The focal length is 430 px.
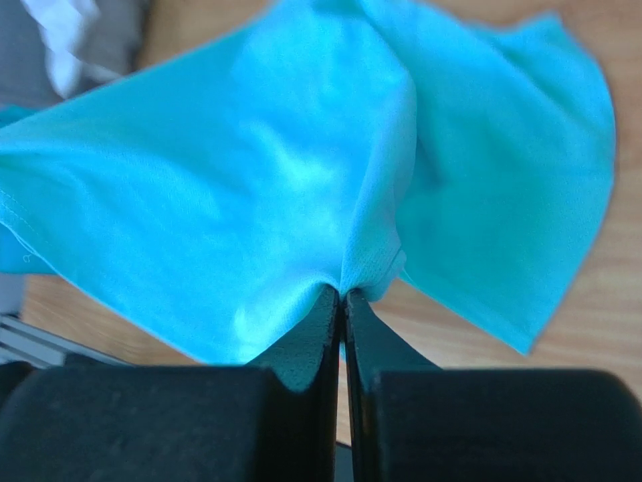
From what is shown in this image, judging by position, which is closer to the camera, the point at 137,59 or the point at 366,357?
the point at 366,357

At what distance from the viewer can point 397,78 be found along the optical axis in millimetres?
355

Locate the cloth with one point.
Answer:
[255,191]

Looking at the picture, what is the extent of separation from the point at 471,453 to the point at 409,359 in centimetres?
5.3

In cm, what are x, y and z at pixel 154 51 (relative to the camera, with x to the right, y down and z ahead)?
(-21.4, -24.6, 56.7)

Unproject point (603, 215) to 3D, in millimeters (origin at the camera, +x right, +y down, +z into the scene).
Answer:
(196, -17, 285)

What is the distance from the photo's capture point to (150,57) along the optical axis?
571 mm

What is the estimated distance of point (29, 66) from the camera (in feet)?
2.029

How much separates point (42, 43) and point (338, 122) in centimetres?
48.8

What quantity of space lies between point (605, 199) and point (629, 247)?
0.117 ft

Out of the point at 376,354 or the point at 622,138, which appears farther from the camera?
the point at 622,138

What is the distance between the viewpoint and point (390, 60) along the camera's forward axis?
0.360 meters

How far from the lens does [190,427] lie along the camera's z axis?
0.103 ft

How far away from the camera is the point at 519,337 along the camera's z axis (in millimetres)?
307

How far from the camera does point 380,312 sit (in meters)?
0.370

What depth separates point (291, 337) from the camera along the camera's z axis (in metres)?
0.097

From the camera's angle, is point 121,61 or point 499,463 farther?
point 121,61

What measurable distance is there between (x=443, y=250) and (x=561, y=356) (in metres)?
0.112
